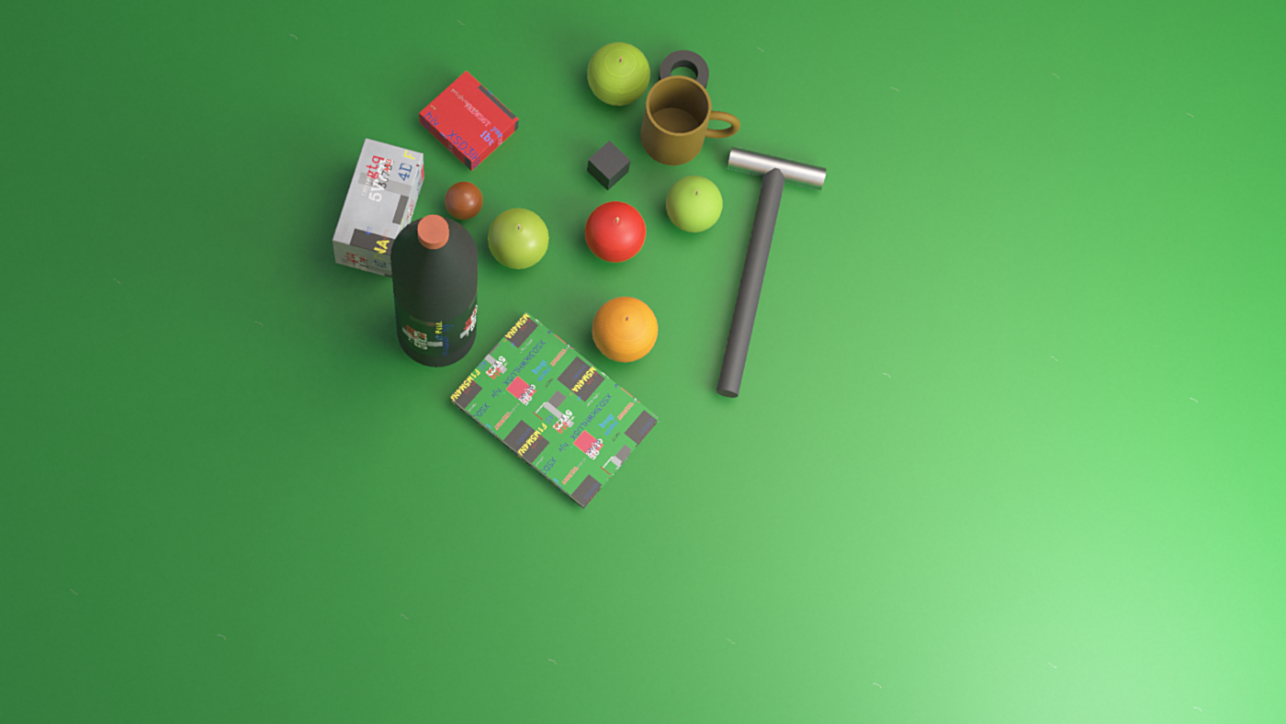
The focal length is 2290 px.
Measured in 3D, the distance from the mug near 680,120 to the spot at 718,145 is 0.05 metres.
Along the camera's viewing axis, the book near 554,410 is 2.49 metres out.
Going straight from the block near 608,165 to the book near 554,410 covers 0.29 metres.
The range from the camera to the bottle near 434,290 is 2.29 metres.
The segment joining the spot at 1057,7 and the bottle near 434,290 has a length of 0.89 metres.
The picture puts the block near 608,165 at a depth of 2.57 metres.
